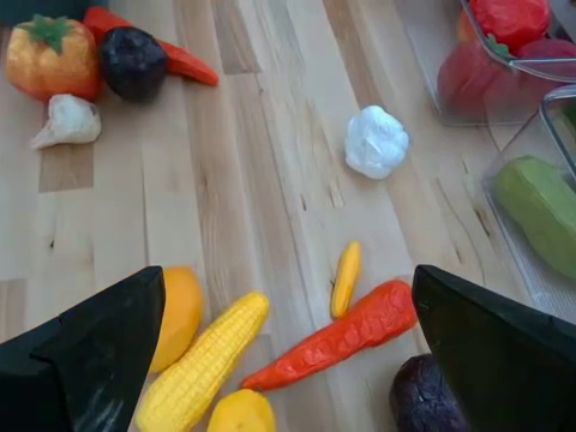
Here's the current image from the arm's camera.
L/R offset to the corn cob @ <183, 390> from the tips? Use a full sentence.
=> Taken left-right from the claw, the corn cob @ <183, 390> is located 55 mm to the left.
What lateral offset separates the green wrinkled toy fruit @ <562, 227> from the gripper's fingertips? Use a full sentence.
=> Lining my fingers up with the green wrinkled toy fruit @ <562, 227> takes a sideways move of 240 mm to the right.
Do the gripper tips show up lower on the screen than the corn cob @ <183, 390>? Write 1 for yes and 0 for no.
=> 0.
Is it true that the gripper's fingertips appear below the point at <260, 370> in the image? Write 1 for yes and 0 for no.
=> 0.
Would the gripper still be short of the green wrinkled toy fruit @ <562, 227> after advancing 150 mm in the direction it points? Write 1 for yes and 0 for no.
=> 1
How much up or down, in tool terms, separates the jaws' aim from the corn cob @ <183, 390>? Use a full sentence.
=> Viewed through the wrist-mounted camera, the corn cob @ <183, 390> is displaced vertically from the gripper's boresight by 134 mm down.
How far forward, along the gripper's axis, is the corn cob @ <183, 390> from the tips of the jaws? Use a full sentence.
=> Depth-wise, along the approach, the corn cob @ <183, 390> lies in front of the fingers by 97 mm.
